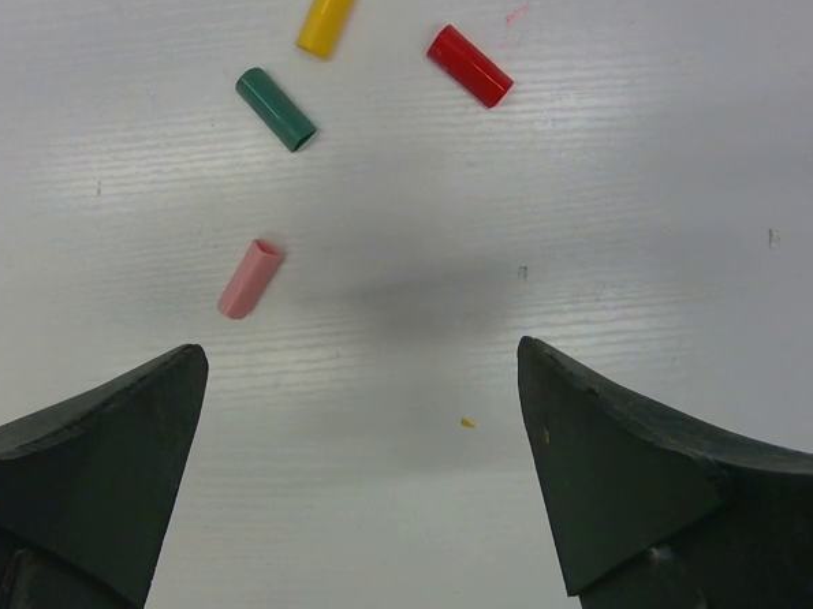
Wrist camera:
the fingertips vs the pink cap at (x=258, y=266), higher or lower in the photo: lower
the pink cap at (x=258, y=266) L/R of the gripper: left
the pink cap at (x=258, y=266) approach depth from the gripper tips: 5.3 centimeters
